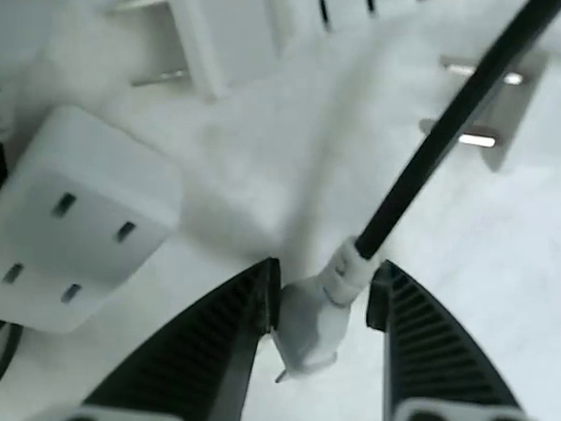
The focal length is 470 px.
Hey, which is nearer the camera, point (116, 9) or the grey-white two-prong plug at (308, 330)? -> point (116, 9)
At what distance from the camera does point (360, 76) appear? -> 9.9 cm
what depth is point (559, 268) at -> 12.4 cm
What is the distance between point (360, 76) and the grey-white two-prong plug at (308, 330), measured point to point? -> 6.6 cm
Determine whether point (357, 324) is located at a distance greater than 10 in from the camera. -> no
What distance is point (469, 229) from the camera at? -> 12.0 cm
